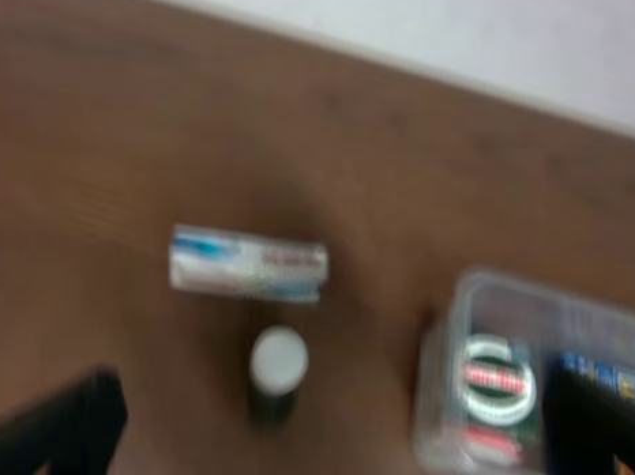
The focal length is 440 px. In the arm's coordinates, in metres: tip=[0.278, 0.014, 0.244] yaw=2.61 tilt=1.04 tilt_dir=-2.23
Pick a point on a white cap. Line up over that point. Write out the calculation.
White cap: pixel (280, 357)
Where the gripper would land: (240, 473)
Offset right in the image ~ 0.009 m
Offset up in the image ~ 0.050 m
Image right, in the arm's axes = (cos(yaw), sin(yaw)) = (cos(2.61), sin(2.61)) = (-0.862, 0.507)
Image up, in the arm's axes = (-sin(yaw), cos(yaw)) = (-0.507, -0.862)
Move = offset right * image right + offset up * image up = 0.009 * (-0.862, 0.507) + 0.050 * (-0.507, -0.862) = (-0.033, -0.039) m
Target = tip + move = (0.278, 0.014) + (-0.033, -0.039) = (0.245, -0.025) m
Distance to move = sqrt((-0.033)**2 + (-0.039)**2) = 0.051 m
Lined up before the move (within 0.02 m)? 0.051 >= 0.02, so no
